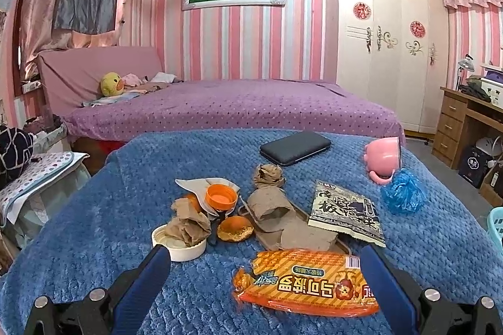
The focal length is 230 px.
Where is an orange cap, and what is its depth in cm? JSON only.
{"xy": [220, 196], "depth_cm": 29.4}
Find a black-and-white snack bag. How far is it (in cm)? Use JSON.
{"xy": [345, 213], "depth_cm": 26.5}
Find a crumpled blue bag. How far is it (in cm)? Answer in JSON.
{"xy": [403, 193], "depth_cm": 29.8}
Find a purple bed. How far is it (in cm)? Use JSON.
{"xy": [226, 108], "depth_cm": 108.2}
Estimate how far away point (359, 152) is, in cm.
48.6
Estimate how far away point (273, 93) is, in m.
1.337
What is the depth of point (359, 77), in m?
2.183
